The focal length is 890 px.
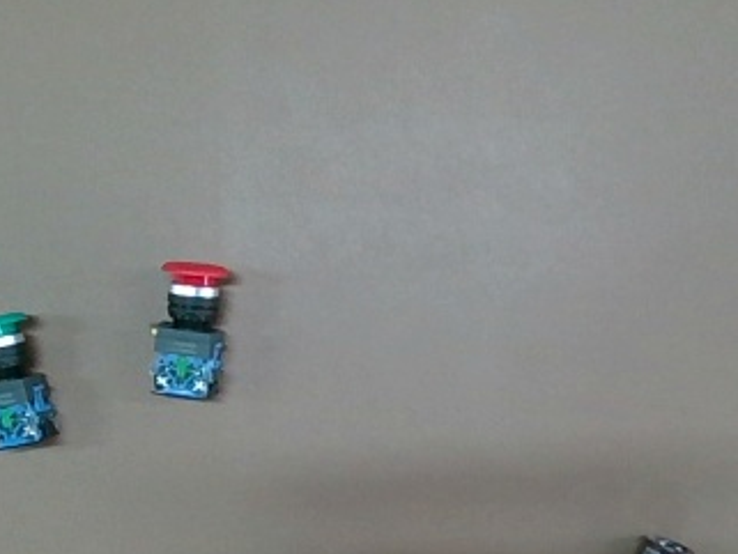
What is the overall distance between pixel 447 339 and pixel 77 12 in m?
0.294

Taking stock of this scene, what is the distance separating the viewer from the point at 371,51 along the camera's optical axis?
0.541 meters

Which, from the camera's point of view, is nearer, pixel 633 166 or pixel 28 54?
pixel 633 166

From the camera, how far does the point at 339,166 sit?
1.779ft

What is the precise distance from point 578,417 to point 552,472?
37 millimetres

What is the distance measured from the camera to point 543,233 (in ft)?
1.740

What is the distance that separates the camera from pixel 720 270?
20.49 inches

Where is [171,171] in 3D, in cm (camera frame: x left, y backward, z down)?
(11.7, -55.1, -6.2)

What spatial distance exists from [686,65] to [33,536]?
19.30 inches

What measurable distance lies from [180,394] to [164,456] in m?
0.054

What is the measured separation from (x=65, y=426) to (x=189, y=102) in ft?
0.694

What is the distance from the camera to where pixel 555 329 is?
0.529m

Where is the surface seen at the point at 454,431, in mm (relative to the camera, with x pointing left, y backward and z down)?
(-52, -533, 94)

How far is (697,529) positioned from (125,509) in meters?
0.353

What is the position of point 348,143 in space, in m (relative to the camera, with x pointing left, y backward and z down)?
(0.011, -0.542, -0.078)

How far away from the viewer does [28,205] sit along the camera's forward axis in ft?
1.834

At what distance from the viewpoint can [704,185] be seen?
522 mm

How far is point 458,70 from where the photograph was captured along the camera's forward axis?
53.7 cm

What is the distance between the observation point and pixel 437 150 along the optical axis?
537mm
